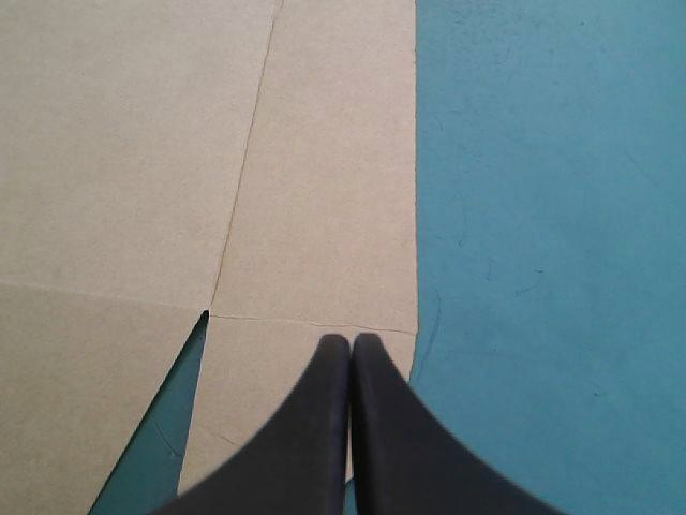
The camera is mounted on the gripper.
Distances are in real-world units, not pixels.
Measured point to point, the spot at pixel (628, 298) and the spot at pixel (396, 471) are 0.252 m apart.
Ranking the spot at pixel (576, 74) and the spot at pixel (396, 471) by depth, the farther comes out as the spot at pixel (576, 74).
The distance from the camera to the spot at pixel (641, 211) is 0.305 m.
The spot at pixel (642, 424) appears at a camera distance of 0.244 m.
